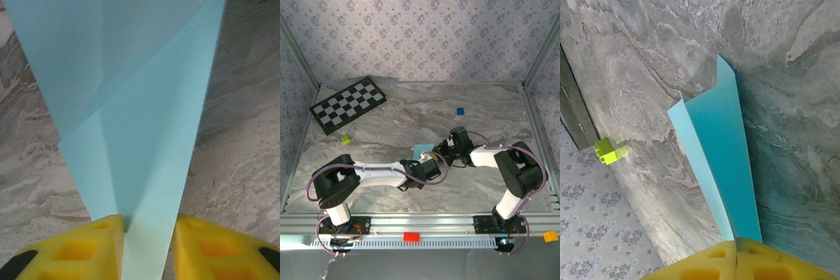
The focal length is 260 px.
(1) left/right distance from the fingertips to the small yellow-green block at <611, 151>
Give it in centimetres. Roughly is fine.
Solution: 20cm left.
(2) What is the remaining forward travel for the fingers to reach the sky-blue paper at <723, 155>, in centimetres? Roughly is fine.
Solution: ~3cm.
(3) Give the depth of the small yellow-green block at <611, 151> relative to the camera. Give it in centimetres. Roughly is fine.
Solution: ~43cm.
